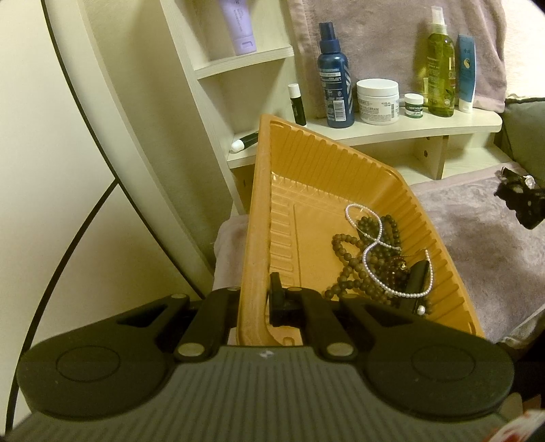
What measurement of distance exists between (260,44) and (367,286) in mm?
343

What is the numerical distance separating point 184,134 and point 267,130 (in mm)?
224

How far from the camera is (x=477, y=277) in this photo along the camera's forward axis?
0.695 ft

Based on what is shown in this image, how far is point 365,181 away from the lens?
1.060ft

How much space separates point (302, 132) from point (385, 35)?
0.22 m

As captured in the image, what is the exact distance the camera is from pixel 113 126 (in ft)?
1.11

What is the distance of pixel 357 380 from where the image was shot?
4.7cm

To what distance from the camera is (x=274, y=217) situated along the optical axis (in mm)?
249

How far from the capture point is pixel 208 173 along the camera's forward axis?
0.46 m

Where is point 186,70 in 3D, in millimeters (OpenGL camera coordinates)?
(-94, 171, -249)

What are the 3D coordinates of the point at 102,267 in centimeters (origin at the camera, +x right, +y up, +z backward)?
(-25.7, -8.1, -33.0)

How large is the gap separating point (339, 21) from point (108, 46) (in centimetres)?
35.7

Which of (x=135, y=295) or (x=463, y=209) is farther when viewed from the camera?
(x=135, y=295)

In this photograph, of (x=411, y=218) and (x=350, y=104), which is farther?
(x=350, y=104)

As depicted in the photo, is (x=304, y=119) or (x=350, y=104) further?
(x=304, y=119)

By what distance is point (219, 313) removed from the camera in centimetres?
8.1

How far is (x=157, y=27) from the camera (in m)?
0.27

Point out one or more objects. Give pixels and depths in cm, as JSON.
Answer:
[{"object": "ribbed orange plastic tray", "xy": [341, 176], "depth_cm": 31.8}, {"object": "pale wooden shelf", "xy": [409, 127], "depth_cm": 30.1}, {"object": "white jar", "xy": [377, 100], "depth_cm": 29.6}]
